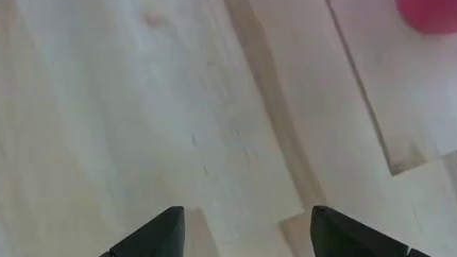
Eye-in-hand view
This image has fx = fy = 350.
Is the red-filled bottle at column 447, row 4 positioned to the left or right of the gripper in this frame? Reply in plain English.

The side of the gripper that the red-filled bottle at column 447, row 4 is on is the right.

how far till the fingertips are even with the red-filled bottle at column 447, row 4
(Unit: cm) Reply in plain English.

Looking down the gripper's axis, the fingertips are behind the red-filled bottle at column 447, row 4 by 4.7 cm.

